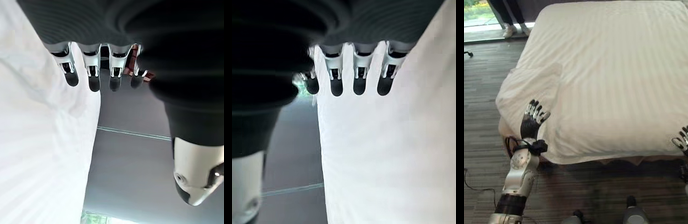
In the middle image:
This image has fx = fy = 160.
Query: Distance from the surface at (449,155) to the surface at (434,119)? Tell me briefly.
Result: approx 4.9 cm
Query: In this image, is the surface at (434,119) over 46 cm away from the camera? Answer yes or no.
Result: no
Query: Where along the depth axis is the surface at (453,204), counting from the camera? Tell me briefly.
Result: I'd say 21.5 cm.
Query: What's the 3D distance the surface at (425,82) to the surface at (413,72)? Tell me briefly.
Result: Just about 2.5 cm.
